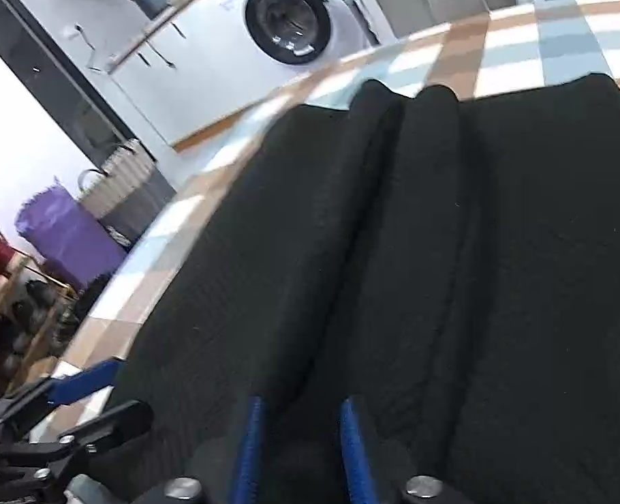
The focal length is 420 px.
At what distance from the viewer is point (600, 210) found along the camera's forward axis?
0.547 ft

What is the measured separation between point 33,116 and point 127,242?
117.6 centimetres

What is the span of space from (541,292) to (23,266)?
2006 millimetres

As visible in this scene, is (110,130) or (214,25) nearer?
(214,25)

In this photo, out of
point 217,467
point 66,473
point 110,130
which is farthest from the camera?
point 110,130

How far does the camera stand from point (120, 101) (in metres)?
3.474

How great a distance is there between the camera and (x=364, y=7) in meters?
2.042

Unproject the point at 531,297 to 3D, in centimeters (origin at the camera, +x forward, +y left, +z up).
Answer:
(16.1, -9.5, -1.7)

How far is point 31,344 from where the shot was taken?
59.38 inches

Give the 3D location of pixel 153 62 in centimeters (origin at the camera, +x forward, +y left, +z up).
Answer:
(307.1, 126.9, 161.9)

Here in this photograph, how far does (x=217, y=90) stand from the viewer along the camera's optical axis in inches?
120.68

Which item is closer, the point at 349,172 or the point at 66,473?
the point at 66,473

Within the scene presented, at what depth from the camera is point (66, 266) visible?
69.28 inches

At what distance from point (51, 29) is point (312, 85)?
3839 mm

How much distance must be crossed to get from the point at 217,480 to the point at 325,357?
0.365ft

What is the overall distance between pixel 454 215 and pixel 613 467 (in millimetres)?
140

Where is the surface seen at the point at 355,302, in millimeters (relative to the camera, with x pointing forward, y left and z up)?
(200, -22, -24)

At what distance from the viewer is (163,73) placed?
3134mm

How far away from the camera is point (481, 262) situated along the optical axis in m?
0.184

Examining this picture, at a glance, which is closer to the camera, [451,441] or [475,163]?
[451,441]

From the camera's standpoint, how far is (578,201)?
0.178 metres

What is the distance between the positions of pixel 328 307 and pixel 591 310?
12.2cm

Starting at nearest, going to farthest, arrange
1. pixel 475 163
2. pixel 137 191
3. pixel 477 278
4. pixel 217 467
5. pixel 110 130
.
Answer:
1. pixel 217 467
2. pixel 477 278
3. pixel 475 163
4. pixel 137 191
5. pixel 110 130
